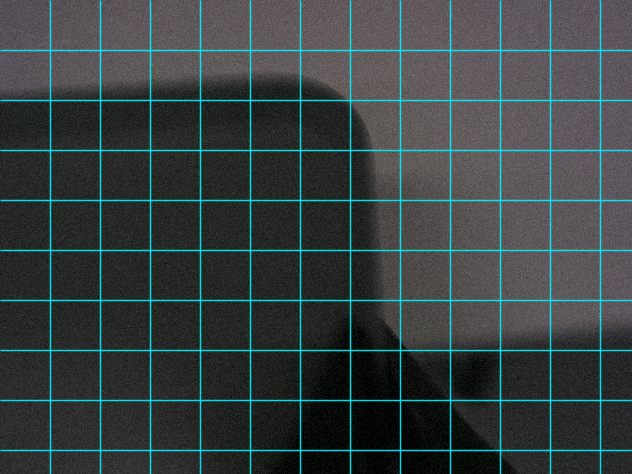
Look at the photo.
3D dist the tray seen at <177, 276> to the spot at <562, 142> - 8.8 in
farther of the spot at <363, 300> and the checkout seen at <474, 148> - The checkout seen at <474, 148>
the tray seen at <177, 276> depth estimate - 4.7 in
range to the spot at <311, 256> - 4.8 in
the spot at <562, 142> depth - 9.0 in
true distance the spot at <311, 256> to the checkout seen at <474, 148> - 6.0 in
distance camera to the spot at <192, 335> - 4.3 in
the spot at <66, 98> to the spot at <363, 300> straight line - 5.5 in
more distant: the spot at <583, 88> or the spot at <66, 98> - The spot at <583, 88>
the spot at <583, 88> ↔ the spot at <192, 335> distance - 11.0 in
